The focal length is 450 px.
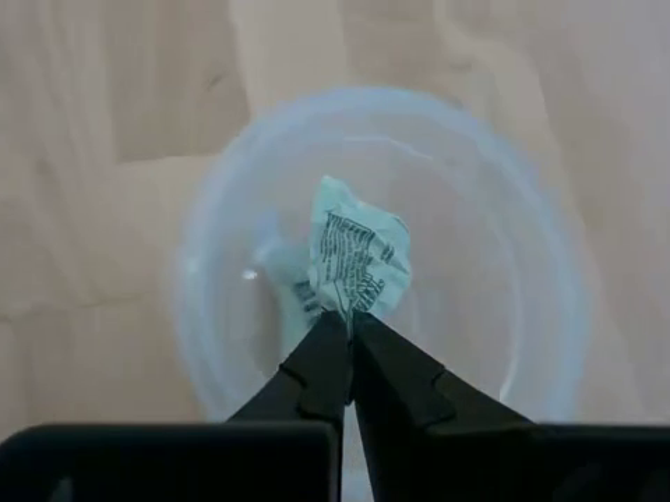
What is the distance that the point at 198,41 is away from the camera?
0.555 feet

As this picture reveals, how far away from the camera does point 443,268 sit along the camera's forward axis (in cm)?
18.2

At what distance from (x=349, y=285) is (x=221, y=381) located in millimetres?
61

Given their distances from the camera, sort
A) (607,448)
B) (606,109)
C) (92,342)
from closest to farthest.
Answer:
(607,448) < (92,342) < (606,109)

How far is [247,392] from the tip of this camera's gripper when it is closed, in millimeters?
57

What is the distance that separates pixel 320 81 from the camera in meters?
0.184

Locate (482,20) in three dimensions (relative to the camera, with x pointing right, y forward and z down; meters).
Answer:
(0.070, 0.223, -0.111)

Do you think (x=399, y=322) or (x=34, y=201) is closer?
(x=34, y=201)

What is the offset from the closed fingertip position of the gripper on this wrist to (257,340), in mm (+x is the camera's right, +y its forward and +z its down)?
(-29, 45, 12)

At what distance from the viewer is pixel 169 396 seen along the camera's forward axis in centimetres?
13.7

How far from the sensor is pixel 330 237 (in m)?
0.119

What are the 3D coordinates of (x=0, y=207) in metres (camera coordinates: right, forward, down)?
(-0.105, 0.133, -0.014)

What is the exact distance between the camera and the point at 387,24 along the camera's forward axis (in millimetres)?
203

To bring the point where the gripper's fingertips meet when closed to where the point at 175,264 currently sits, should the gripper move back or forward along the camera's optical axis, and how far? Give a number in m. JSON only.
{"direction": "forward", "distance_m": 0.038}

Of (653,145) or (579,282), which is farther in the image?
(653,145)

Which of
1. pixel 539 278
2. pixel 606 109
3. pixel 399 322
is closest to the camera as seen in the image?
pixel 399 322

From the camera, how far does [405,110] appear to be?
19.5 centimetres

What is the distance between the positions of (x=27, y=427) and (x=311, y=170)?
0.125 m

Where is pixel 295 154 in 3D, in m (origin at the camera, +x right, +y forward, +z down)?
(-0.016, 0.173, -0.037)

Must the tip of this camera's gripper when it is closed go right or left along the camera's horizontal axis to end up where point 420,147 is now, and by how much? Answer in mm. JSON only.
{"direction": "right", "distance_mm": 34}

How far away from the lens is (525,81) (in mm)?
223

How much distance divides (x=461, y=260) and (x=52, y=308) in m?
0.148

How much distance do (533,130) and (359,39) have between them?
3.60 inches

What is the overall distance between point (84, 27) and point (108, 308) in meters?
0.102

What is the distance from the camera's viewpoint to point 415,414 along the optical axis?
6.2cm

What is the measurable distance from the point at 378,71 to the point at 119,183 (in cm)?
11.6
